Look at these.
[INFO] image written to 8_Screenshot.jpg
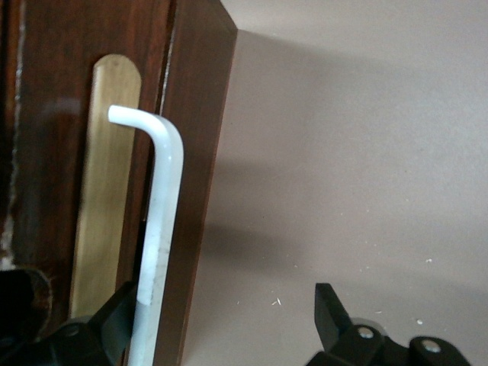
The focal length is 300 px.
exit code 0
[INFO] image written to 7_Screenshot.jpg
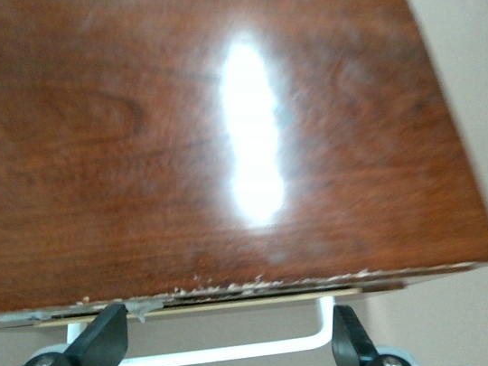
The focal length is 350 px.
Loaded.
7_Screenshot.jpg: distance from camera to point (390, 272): 7.1 inches
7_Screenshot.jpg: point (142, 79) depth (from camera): 8.6 inches
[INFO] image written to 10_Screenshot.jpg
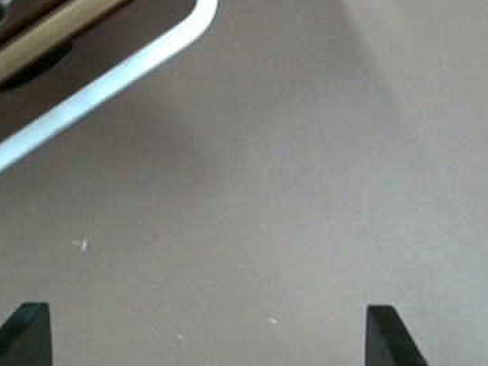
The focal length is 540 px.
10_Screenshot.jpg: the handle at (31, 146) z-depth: 7.6 inches
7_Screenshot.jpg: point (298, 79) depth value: 9.0 inches
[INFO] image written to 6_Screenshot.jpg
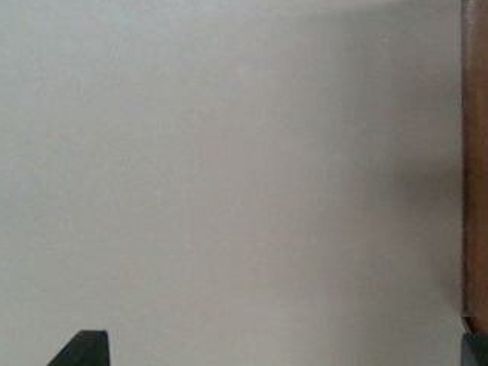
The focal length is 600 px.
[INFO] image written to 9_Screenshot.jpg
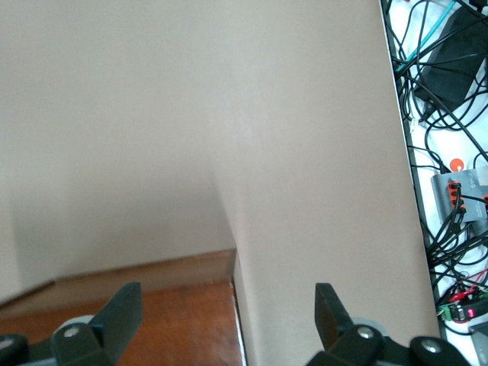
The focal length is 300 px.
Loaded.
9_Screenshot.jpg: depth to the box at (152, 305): 13.3 inches
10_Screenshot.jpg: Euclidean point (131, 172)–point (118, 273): 2.7 inches
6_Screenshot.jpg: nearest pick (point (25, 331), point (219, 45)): Point (219, 45)
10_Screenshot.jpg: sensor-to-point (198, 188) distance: 13.9 inches
